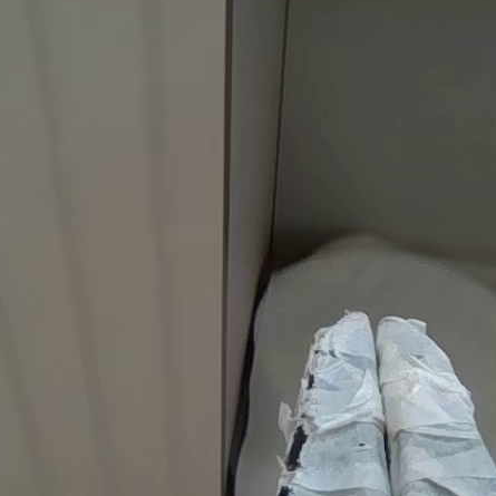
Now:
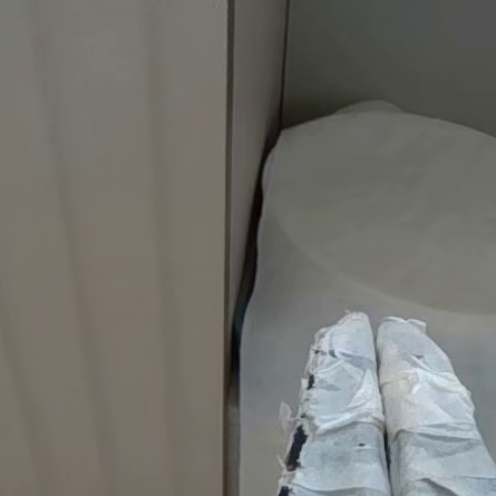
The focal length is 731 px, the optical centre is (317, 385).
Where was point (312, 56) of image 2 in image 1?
[300, 190]
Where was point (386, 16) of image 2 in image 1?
[365, 160]
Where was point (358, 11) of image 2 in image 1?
[340, 156]
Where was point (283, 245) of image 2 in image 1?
[273, 395]
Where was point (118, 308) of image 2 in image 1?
[138, 471]
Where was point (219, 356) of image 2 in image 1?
out of view
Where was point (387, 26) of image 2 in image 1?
[366, 168]
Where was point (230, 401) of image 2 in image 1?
out of view
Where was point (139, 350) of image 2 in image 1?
out of view
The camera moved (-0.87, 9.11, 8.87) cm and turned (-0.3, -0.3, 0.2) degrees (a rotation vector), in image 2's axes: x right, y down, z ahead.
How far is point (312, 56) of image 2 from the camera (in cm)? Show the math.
Same point in image 1: (300, 190)
Lens distortion: small
With the camera's turn undone = (300, 190) rotated by (0.3, 0.3, -0.2) degrees = (303, 186)
Disparity in y = 186 - 56 = 130 px
Pixels from centre = 186 - 385 = -199 px
Depth = (focal length * move down - pixels from centre * move ahead) / disparity = (731 * 9.11 - (-199) * 8.87) / 130 = (6659.41 - (-1765.13)) / 130 = 8424.54 / 130 = 64.8 cm
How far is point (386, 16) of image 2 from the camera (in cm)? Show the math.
Same point in image 1: (365, 160)
Lens distortion: small
With the camera's turn undone = (365, 160) rotated by (0.3, 0.3, -0.2) degrees = (368, 156)
Disparity in y = 156 - 16 = 140 px
Pixels from centre = 156 - 385 = -229 px
Depth = (focal length * move down - pixels from centre * move ahead) / disparity = (731 * 9.11 - (-229) * 8.87) / 140 = (6659.41 - (-2031.23)) / 140 = 8690.64 / 140 = 62.1 cm
